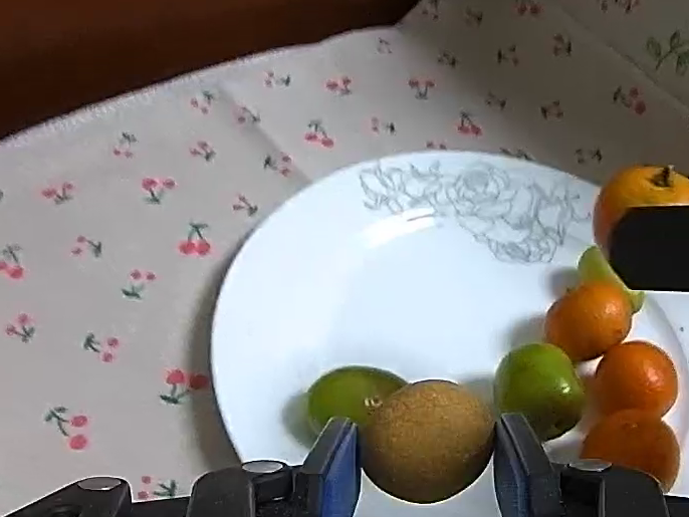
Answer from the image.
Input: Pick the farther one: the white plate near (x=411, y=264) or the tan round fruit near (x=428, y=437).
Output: The white plate.
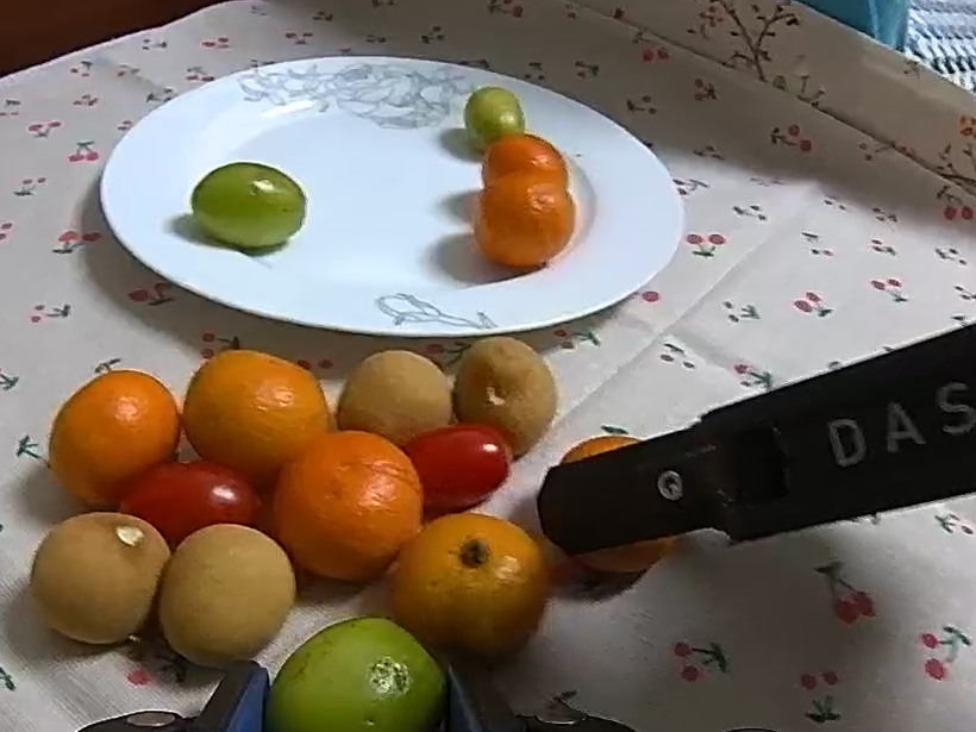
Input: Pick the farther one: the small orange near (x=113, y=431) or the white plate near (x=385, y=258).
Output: The white plate.
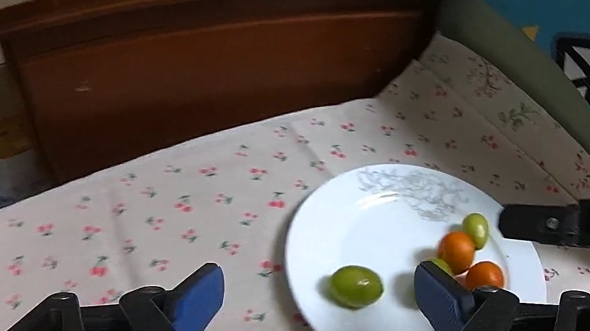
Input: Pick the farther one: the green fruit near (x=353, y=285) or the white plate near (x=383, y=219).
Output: The white plate.
